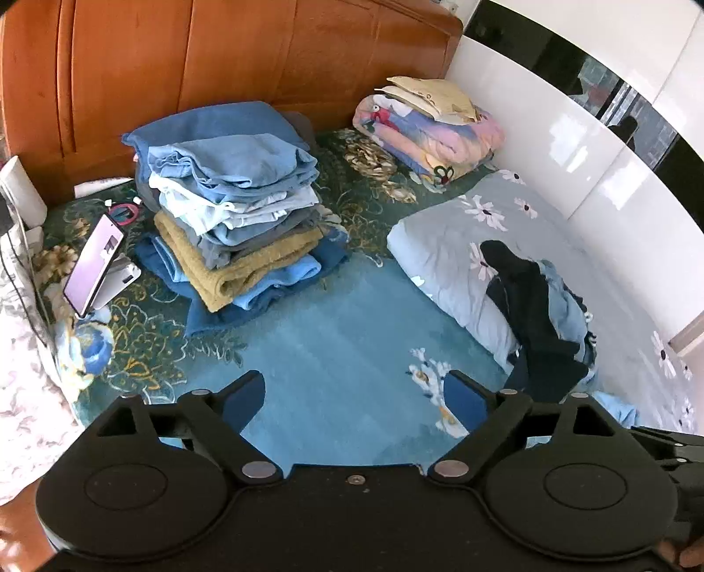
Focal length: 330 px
From the camera's viewpoint, is the point at (264,251) closer in than the point at (376,255)? Reply YES or NO. -> YES
Could you work out the distance between the point at (118,213) and the point at (264,251)? -> About 37 cm, straight-line.
Are the camera and the point at (131,257) separated by more than 34 cm? Reply YES or NO. -> YES
The point at (106,140) to the point at (158,217), how far? -> Best guess: 27 cm.
Could you estimate how far the point at (354,336) is from the camera? -> It's roughly 58 cm from the lens.
How far back from the lens is the point at (106,140)? -> Close to 50 cm.
Along the viewing direction, how far away is the point at (118,213)? -> 54 cm.
the depth at the point at (158,217)? -> It's about 50 cm away.
